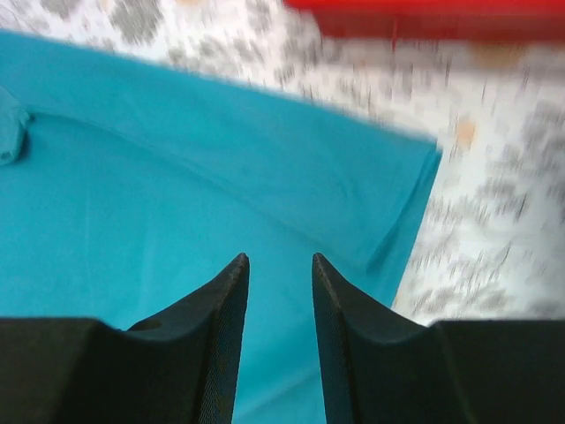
proximity winner point (43, 116) vs point (416, 234): point (416, 234)
closer to viewer point (82, 187) vs point (357, 302): point (357, 302)
point (181, 194) depth (from camera): 0.303 meters
camera range to point (200, 49): 0.306 meters
